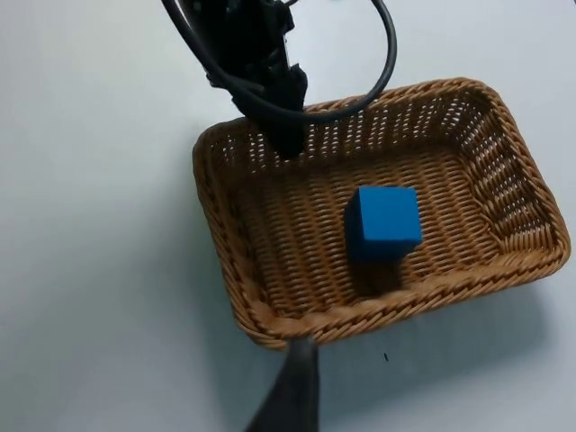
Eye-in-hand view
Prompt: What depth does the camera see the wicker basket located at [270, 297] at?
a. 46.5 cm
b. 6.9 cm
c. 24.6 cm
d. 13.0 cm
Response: a

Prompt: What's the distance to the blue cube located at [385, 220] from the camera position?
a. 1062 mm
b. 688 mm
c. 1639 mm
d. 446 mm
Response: d

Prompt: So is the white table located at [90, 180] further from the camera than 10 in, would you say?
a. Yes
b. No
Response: a

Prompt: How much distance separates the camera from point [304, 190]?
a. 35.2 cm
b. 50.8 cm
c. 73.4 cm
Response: b

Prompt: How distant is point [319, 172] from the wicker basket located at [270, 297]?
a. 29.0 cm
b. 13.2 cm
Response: b

